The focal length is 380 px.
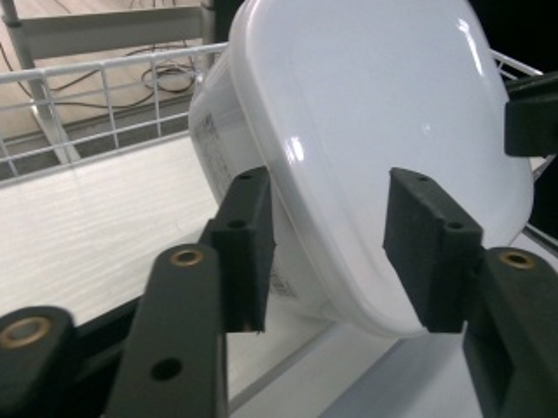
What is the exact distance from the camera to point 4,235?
0.18 meters

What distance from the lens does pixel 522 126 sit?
13.9 centimetres

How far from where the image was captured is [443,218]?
81 mm

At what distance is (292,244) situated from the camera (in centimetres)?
15.0

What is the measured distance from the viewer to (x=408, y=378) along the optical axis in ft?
1.15

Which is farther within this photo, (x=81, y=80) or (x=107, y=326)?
(x=81, y=80)

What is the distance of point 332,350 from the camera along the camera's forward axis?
0.34 m

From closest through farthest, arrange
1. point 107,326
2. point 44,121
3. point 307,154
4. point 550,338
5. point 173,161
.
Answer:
point 550,338, point 107,326, point 307,154, point 173,161, point 44,121

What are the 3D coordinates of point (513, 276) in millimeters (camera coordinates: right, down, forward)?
(44, 12, 67)

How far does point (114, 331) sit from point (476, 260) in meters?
0.07

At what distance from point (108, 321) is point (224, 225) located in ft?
0.10

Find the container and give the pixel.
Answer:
[354, 131]

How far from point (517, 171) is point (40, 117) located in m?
1.77

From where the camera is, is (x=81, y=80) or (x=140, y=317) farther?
(x=81, y=80)

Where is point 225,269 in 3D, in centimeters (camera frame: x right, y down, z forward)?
(-1.2, 1.4, 8.6)

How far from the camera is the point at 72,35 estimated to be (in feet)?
5.29

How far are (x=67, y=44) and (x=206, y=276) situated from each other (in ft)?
6.26

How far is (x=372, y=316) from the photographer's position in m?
0.14
